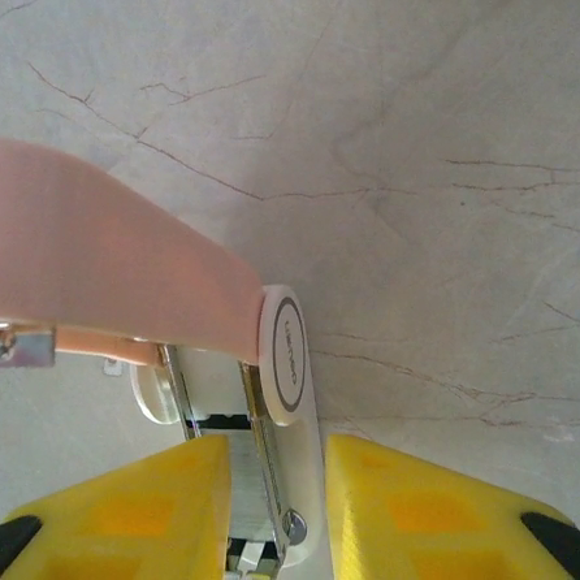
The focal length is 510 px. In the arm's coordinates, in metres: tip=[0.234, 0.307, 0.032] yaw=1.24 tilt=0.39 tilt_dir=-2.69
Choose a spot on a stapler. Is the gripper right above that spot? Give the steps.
Stapler: at (280, 385)
Spot straight below the gripper: (284, 444)
Error right in the image ≈ 0.002 m
Error up in the image ≈ 0.016 m
Image right, in the arm's axes = (cos(yaw), sin(yaw)) = (cos(1.24), sin(1.24)) = (0.325, 0.946)
Image up, in the arm's axes = (-sin(yaw), cos(yaw)) = (-0.946, 0.325)
Move = error right · image right + error up · image up = 0.002 · (0.325, 0.946) + 0.016 · (-0.946, 0.325) = (-0.014, 0.007) m
Goal = tip + move = (0.234, 0.307) + (-0.014, 0.007) = (0.220, 0.314) m
Distance to move = √((-0.014)² + 0.007²) = 0.016 m
Lined up (within 0.02 m)? 0.016 < 0.02, so yes
